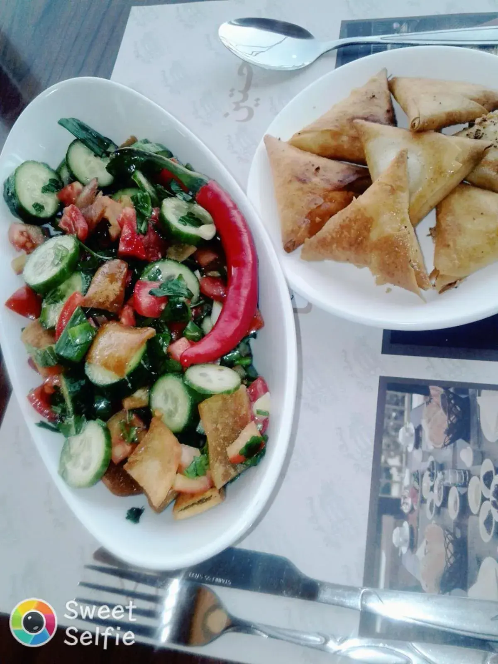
**Grasp planning: width of the chopped tomato at (124, 434)? Tell me briefly.**
The chopped tomato at (124, 434) is approximately 1.8 cm in width.

**Of the sliced cucumber at (86, 455) and the dark green leafy vegetable at (88, 136), which one is farther from the camera? Use a full sentence.**
Measured from the camera, the farther of the dark green leafy vegetable at (88, 136) and the sliced cucumber at (86, 455) is the dark green leafy vegetable.

**The chopped tomato at (124, 434) — depth? Tell me briefly.**
The depth of the chopped tomato at (124, 434) is 39.7 cm.

**What's the biggest dimension of the chopped tomato at (124, 434)? Use a full sentence.**
The longest measurement of the chopped tomato at (124, 434) is around 2.8 cm.

**Give me a length estimate for the sliced cucumber at (86, 455). Use a full sentence.**
Measured along its longest side, the sliced cucumber at (86, 455) is about 3.8 cm.

